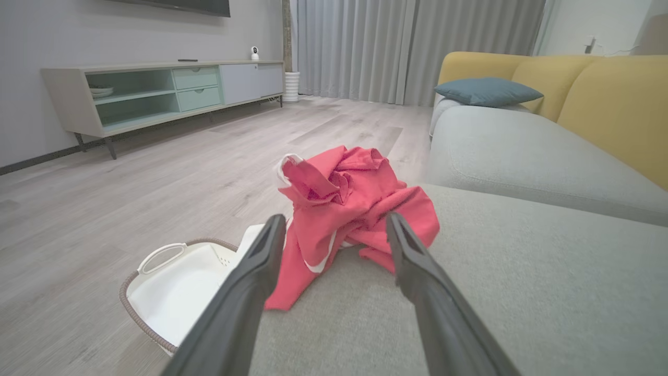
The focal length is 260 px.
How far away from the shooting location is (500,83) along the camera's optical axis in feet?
5.21

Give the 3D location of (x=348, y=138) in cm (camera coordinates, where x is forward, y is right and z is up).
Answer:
(203.8, 11.8, 48.9)

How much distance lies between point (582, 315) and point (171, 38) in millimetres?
2705

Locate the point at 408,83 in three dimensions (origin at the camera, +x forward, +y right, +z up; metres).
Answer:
(3.476, 1.025, 1.586)

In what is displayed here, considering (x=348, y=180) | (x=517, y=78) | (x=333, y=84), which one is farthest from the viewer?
(x=333, y=84)

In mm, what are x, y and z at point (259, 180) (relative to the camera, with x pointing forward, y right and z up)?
(1314, -384, 97)

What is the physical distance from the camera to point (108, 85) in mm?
1517

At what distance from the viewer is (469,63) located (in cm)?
242.8

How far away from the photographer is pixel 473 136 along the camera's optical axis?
0.85 meters

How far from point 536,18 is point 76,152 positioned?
4.45 metres

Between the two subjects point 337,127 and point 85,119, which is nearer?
point 85,119

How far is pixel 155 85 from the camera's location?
176.3 cm

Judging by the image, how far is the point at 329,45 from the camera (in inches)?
141.61

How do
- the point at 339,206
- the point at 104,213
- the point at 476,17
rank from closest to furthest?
the point at 339,206, the point at 104,213, the point at 476,17

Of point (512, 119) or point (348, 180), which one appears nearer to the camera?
point (348, 180)

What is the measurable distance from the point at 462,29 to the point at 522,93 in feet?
7.00

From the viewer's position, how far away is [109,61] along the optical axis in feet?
5.30

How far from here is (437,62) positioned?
3.25 m

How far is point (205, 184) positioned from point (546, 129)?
1528mm

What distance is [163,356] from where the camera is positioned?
536 millimetres

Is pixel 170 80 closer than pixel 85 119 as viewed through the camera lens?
No

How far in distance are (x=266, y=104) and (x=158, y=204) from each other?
7.831 ft

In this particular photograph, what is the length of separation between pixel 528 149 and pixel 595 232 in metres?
0.45
